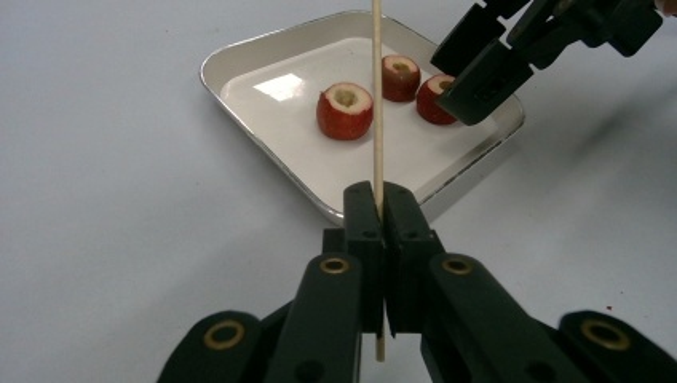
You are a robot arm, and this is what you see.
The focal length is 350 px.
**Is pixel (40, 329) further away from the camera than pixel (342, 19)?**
no

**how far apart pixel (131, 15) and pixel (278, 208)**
8.1 inches

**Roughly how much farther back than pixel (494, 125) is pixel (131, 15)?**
1.4 inches

